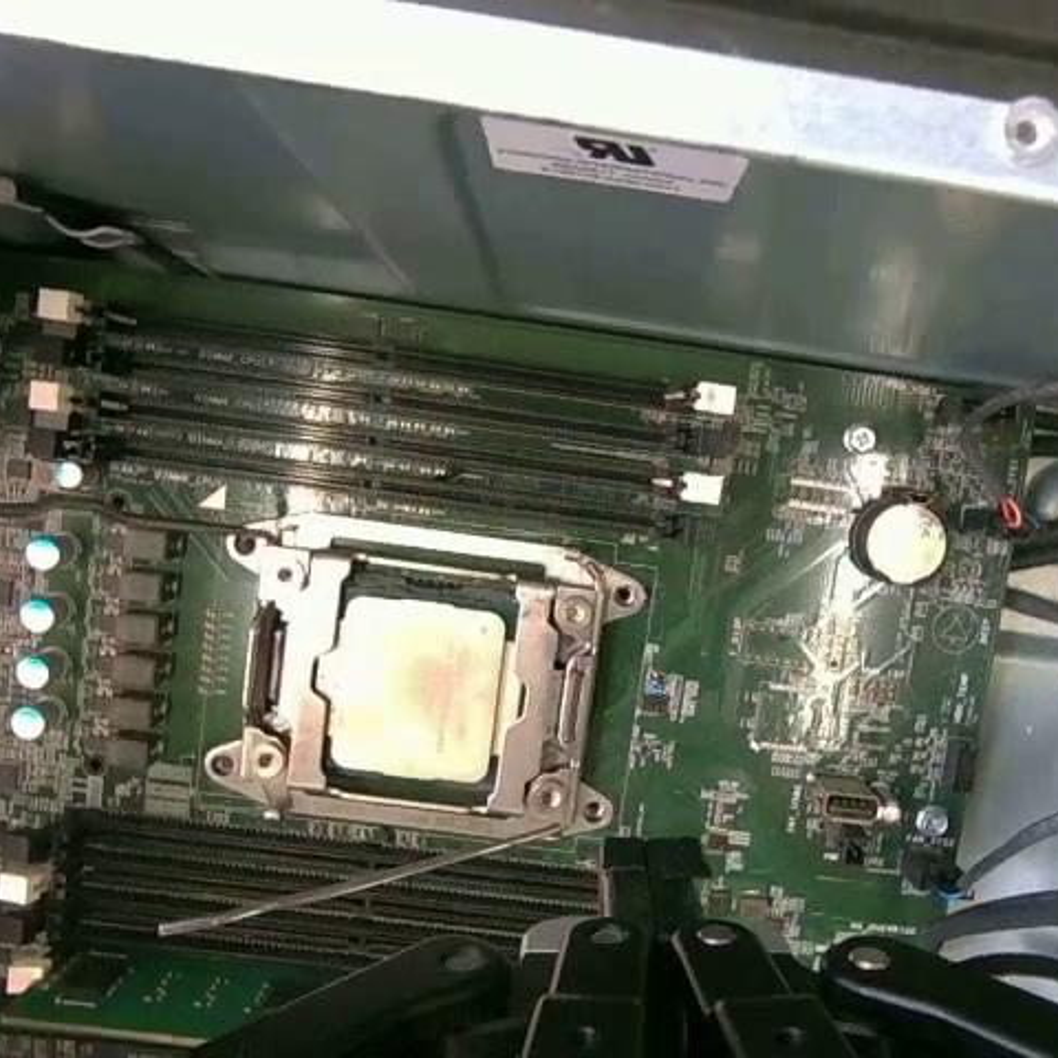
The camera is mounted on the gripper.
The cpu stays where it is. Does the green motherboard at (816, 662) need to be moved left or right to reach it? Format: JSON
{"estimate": "left"}
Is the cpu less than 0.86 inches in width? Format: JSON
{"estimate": false}
